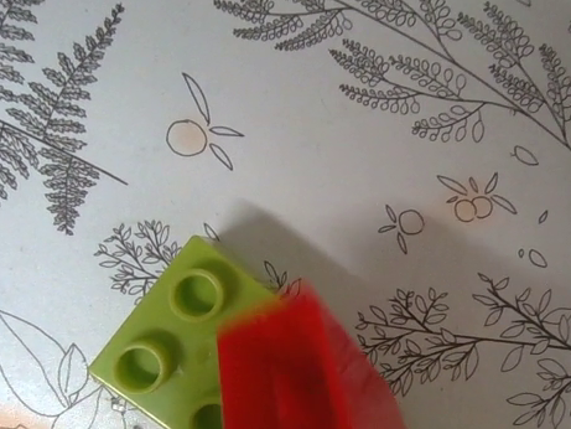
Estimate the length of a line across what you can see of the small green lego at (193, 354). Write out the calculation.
Real span ≈ 3.1 cm
Edges: (150, 415), (250, 277)
Span in pixels = sqrt((250 - 150)^2 + (415 - 277)^2) = 170 px
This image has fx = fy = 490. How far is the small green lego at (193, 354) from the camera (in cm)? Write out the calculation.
Depth = focal length * real span / span in pixels = 490 * 3.1 / 170 = 8.9 cm
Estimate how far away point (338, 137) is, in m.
0.107
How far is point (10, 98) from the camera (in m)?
0.100
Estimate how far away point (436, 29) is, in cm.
10.8
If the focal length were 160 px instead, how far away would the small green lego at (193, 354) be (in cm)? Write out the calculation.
Depth = focal length * real span / span in pixels = 160 * 3.1 / 170 = 2.9 cm
